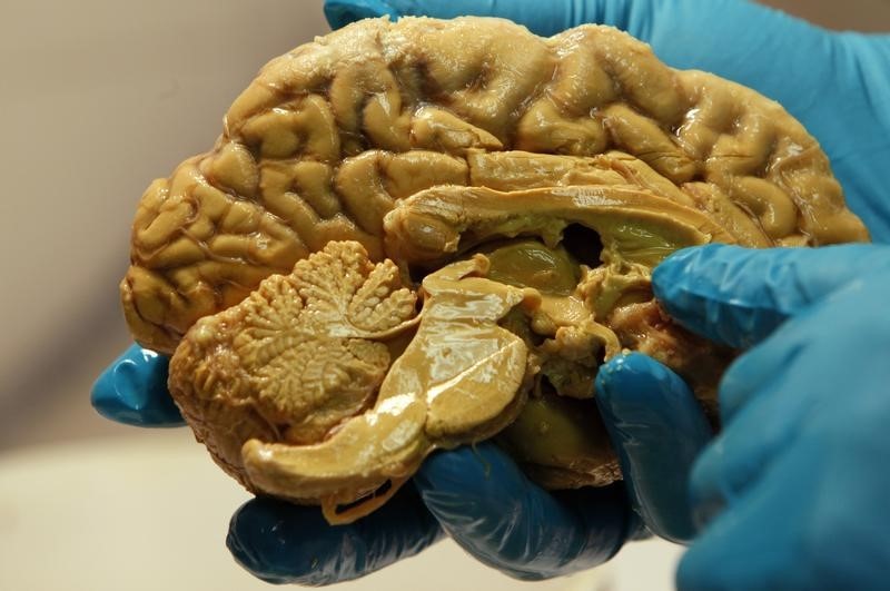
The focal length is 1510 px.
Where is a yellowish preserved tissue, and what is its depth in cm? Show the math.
Location: (450, 250)
Opposite edges: (144, 345), (811, 139)
Apparent size = √((811 - 144)² + (345 - 139)²) = 698 px
Real size ≈ 15.3 cm
Depth = focal length × real size / apparent size = 1510 × 15.3 / 698 = 33.1 cm
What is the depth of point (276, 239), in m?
0.330
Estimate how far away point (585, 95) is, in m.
0.337
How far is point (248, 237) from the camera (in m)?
0.330
